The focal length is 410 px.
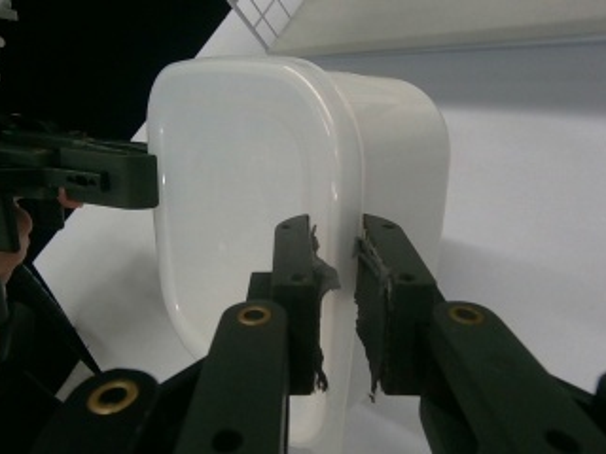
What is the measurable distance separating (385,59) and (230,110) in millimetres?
191

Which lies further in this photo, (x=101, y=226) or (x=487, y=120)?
(x=101, y=226)

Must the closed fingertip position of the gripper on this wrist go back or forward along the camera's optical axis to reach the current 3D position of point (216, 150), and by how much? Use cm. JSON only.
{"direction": "forward", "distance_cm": 4.1}

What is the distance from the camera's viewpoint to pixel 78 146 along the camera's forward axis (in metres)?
0.18

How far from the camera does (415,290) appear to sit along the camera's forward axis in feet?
0.24

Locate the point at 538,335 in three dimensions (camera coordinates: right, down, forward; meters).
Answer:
(0.090, 0.042, 0.157)

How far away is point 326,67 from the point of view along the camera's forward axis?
327 millimetres

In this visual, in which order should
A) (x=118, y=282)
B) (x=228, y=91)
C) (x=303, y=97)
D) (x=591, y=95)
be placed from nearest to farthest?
(x=303, y=97)
(x=228, y=91)
(x=591, y=95)
(x=118, y=282)

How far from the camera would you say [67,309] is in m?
0.36

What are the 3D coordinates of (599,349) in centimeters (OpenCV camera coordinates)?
(10.4, 4.3, 14.4)

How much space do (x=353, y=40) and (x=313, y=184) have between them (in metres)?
0.24

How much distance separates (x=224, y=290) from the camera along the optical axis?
166mm

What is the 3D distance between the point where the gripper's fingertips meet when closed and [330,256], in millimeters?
9

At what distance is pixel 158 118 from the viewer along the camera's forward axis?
0.18 metres

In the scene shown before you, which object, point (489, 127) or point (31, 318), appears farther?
point (31, 318)

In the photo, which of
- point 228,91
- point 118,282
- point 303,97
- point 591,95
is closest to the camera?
point 303,97

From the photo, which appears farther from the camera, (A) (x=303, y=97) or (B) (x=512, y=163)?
(B) (x=512, y=163)

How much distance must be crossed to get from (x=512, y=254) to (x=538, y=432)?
147 millimetres

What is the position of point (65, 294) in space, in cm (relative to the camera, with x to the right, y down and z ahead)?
(-22.0, 6.2, 37.7)

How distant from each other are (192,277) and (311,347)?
0.378 feet

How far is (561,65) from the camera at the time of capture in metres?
0.21

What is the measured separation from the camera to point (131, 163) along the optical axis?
0.17 meters

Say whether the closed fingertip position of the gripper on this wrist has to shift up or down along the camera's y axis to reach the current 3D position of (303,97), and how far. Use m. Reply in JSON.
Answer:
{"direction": "up", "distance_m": 0.038}

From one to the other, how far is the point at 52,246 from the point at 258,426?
48.4 centimetres

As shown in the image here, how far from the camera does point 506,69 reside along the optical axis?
22.8cm

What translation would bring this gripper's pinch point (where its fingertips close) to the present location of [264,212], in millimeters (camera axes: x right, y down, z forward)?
(-21, -11, 24)

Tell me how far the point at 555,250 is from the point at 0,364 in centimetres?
38.6
